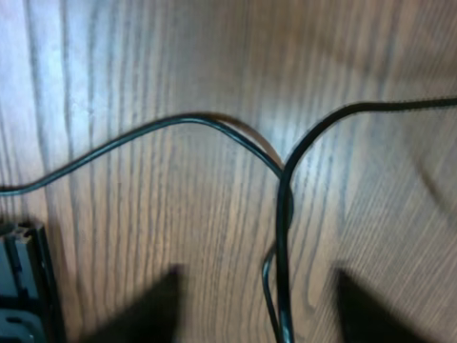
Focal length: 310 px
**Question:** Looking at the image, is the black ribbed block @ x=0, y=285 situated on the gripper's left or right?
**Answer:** left

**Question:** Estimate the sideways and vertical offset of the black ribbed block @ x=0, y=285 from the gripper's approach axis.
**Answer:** left: 17.7 centimetres and down: 8.8 centimetres

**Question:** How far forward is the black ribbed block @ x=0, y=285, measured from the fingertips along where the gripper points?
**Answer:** 8.1 centimetres

